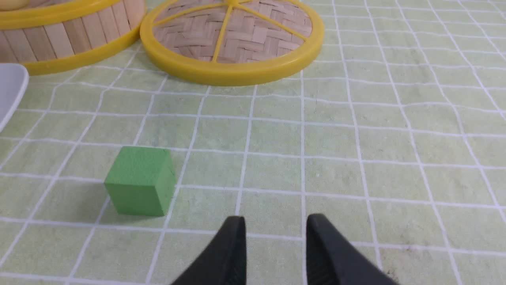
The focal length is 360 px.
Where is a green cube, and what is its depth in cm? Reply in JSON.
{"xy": [140, 180], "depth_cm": 23.4}
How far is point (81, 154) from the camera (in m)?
0.298
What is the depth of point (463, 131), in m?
0.327
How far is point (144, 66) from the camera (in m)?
0.397
